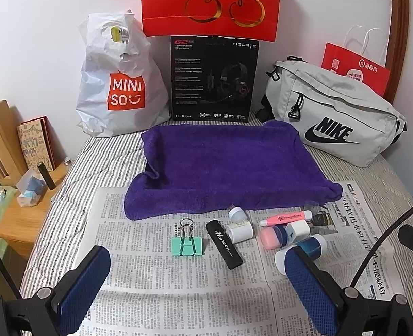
1. Depth check: is the plush purple folded towel located at (228,170) in front of the wooden bedside shelf located at (28,217) from the camera's point of view?
1. No
2. Yes
2
2. What's the camera's distance to point (122,49)?
1. 32.7 cm
2. 16.2 cm
1
3. Distance, the wooden bedside shelf located at (28,217) to the plush purple folded towel located at (228,170)?
1. 41.4 cm
2. 64.0 cm
2
4. Say which is more distant from the camera: point (315,147) or the small white cylindrical jar located at (241,230).
1. the small white cylindrical jar located at (241,230)
2. point (315,147)
2
5. Is the slim pink highlighter pen located at (285,219) nearer than 10 cm to the camera or not?
1. Yes
2. No
2
6. Estimate the distance between the camera and the rounded pink plastic container located at (271,237).
1. 18.9 cm
2. 12.8 cm
3. 27.8 cm
3
7. delta depth point (155,149) vs point (313,242)?
1. 8.5 cm
2. 15.4 cm
2
